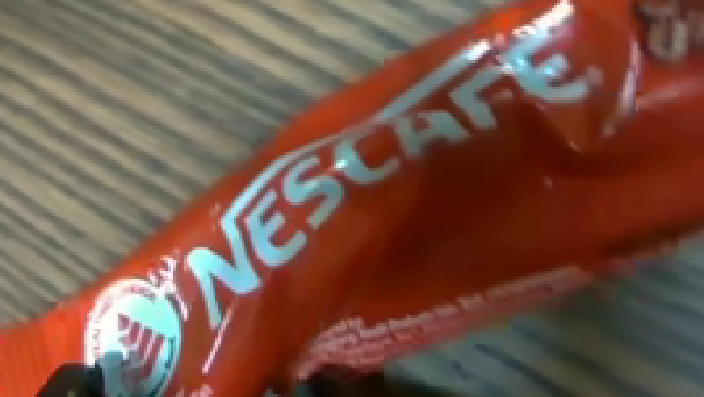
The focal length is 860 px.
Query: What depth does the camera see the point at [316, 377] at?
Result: around 91mm
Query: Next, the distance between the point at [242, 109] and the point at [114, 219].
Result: around 23mm
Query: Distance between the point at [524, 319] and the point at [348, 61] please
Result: around 35mm
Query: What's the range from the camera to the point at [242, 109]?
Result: around 107mm
